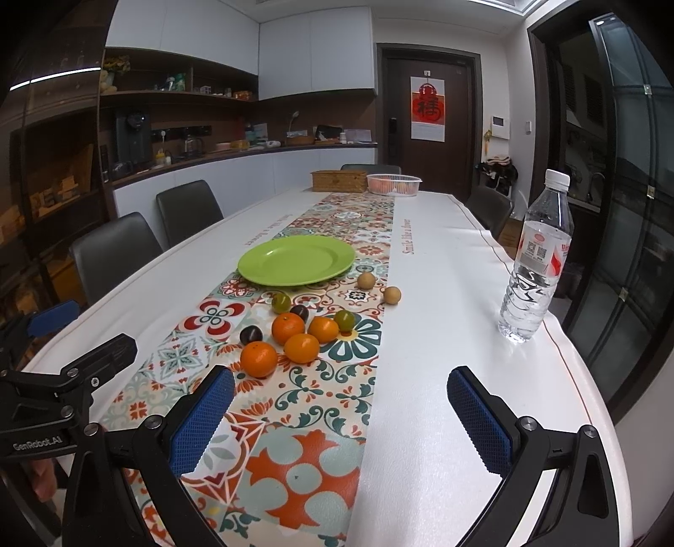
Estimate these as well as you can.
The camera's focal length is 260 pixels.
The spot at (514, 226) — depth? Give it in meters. 1.805
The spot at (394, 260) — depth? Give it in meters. 0.501
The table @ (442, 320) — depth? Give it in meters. 0.338
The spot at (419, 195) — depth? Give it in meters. 1.131
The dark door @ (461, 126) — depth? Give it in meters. 1.944
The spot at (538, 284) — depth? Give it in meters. 0.237
